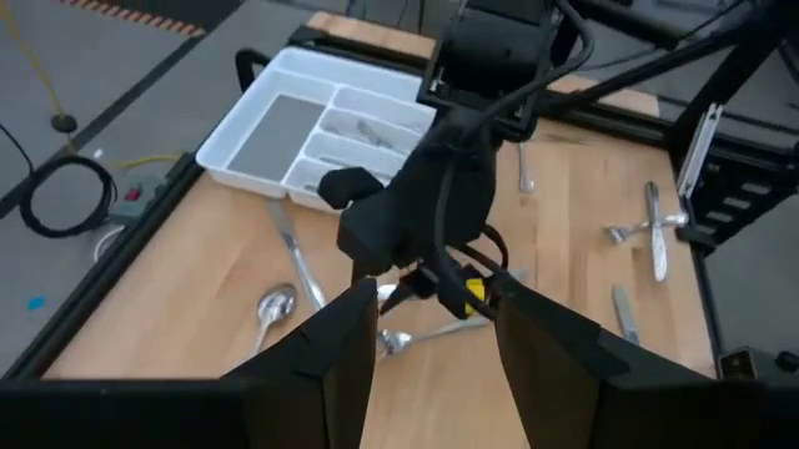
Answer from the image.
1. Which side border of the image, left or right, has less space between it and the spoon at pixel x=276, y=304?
left
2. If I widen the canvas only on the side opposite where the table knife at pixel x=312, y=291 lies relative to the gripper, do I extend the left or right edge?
right
